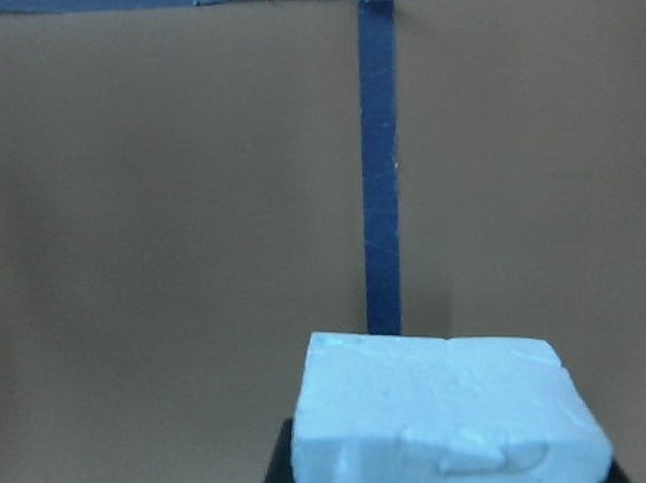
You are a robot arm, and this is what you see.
[request] I need to know: is the spot at pixel (272, 204) over 10 in from the camera?
A. Yes
B. No
[reply] B
[request] What's the distance from my viewpoint to the spot at pixel (291, 380)?
A. 16 in
B. 8 in
[reply] B
[request] Check whether the spot at pixel (597, 479) lies at a greater depth than the spot at pixel (151, 220).
A. No
B. Yes
[reply] A
[request] i need the depth for the spot at pixel (113, 114)
A. 5 in
B. 12 in
C. 8 in
[reply] C
